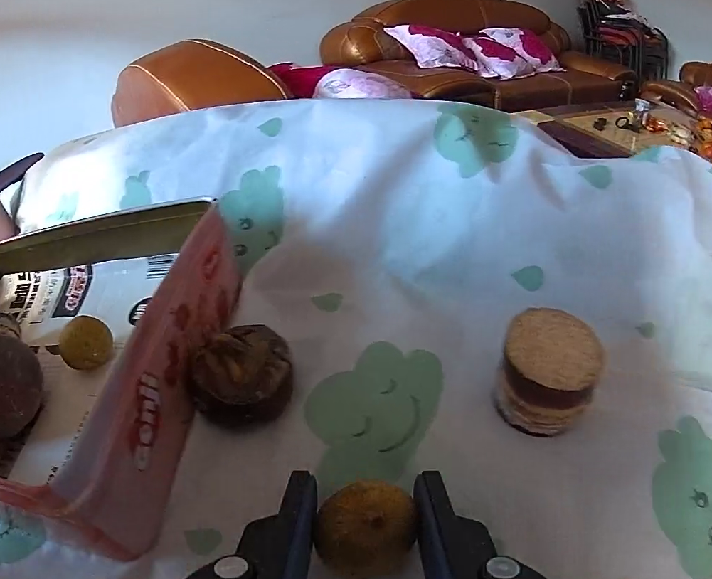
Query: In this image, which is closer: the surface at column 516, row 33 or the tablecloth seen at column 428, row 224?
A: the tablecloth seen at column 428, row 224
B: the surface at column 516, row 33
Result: A
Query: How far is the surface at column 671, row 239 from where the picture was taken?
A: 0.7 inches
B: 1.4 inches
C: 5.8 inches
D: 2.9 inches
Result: C
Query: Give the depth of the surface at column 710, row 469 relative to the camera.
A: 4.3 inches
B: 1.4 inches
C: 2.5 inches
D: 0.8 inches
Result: A
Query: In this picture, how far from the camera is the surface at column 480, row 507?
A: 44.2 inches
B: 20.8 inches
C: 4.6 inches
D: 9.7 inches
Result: C
